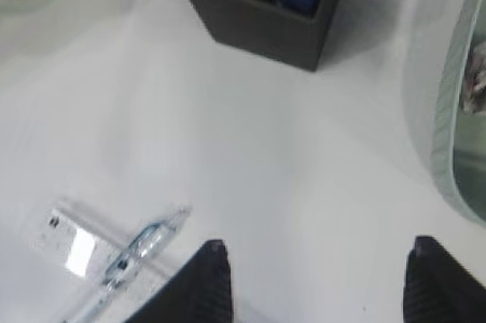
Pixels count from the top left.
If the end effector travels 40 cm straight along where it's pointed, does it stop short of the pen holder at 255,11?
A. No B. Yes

A. No

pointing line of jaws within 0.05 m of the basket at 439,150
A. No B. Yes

A. No

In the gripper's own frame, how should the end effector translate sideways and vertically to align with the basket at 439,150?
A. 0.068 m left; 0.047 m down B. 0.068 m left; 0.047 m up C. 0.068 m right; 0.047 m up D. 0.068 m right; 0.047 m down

D. 0.068 m right; 0.047 m down

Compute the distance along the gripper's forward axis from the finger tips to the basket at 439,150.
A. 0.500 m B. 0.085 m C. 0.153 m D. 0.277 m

C. 0.153 m

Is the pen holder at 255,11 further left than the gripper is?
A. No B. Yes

B. Yes

